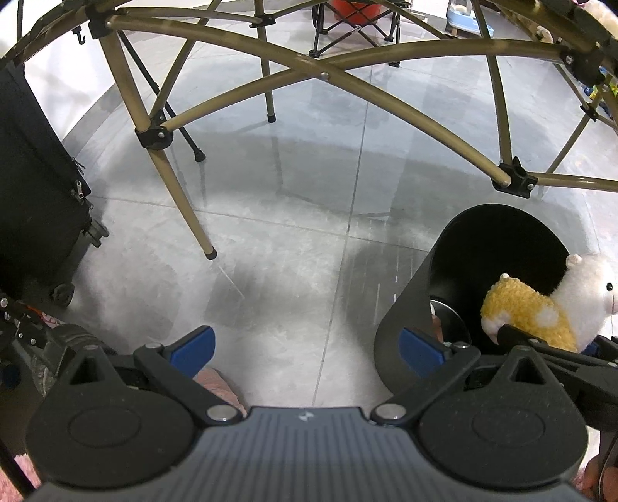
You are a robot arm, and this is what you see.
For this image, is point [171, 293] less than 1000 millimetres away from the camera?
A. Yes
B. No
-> A. Yes
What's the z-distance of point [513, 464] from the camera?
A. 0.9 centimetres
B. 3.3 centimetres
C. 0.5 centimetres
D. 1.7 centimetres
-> B. 3.3 centimetres
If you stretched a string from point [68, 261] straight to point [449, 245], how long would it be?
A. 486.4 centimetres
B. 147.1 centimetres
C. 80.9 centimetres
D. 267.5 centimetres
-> C. 80.9 centimetres
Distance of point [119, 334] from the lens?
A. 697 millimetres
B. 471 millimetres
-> B. 471 millimetres
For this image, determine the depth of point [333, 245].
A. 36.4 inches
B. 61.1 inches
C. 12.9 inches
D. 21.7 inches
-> D. 21.7 inches
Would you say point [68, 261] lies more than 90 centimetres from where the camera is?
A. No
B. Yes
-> A. No
